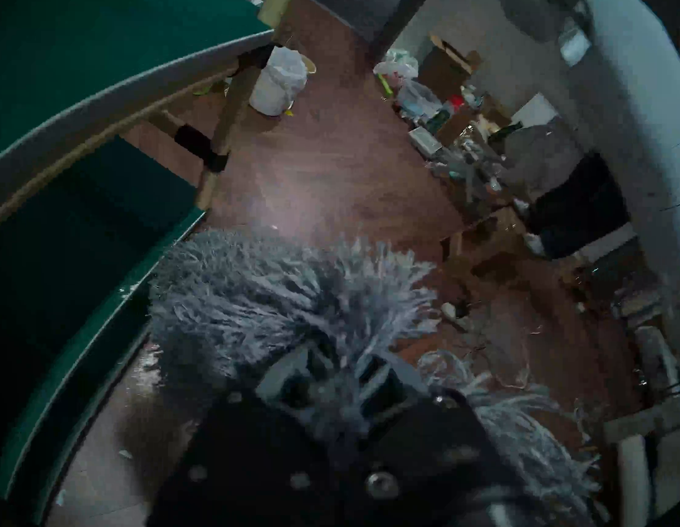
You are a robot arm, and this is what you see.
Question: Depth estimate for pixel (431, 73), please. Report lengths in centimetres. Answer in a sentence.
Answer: Pixel (431, 73) sits 270.4 cm from the camera.

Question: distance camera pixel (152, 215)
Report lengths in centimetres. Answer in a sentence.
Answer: Pixel (152, 215) has a depth from the camera of 43.0 cm.

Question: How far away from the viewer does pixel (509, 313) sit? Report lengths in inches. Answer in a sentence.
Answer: Along the camera's viewing axis, pixel (509, 313) is 73.2 in out.

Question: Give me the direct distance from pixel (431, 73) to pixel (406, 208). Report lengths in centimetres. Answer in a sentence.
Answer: The 3D distance between pixel (431, 73) and pixel (406, 208) comes to 187.0 cm.

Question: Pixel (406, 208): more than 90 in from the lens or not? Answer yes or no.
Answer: No

